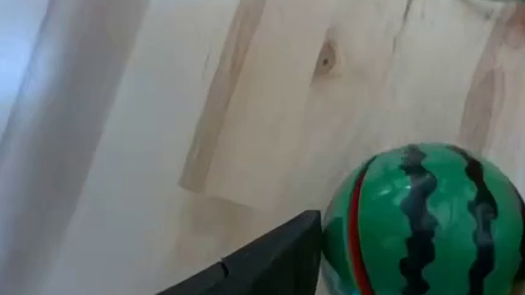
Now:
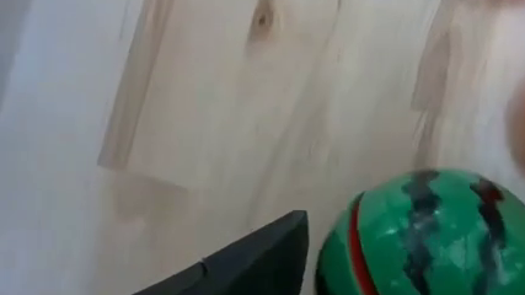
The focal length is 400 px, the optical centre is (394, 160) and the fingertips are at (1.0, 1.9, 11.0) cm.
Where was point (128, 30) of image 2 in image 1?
[210, 70]
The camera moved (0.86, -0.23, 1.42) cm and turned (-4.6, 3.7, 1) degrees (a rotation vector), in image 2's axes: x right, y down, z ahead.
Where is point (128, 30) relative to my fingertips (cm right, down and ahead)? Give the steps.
In image 1: (210, 70)
Lens distortion: small
Without the rotation = (210, 70) rotated by (4.6, -3.7, -1) degrees = (171, 36)
Parallax in x = 171 − 128 = 43 px
Pixels from centre = 171 − 394 = -223 px
Depth = (focal length × move right − pixels from centre × move ahead) / parallax = (400 × 0.86 − (-223) × 1.42) / 43 = (344 − (-316.66)) / 43 = 660.66 / 43 = 15.4 cm
Right of the camera ≈ -10.4 cm
Down from the camera ≈ -5.1 cm
Offset = (right, down, depth) − fingertips = (-10.4, -5.1, 15.4) − (1.0, 1.9, 11.0) = (-11.4, -7.0, 4.4) cm
If I closed now, would that point be between the fingertips? no
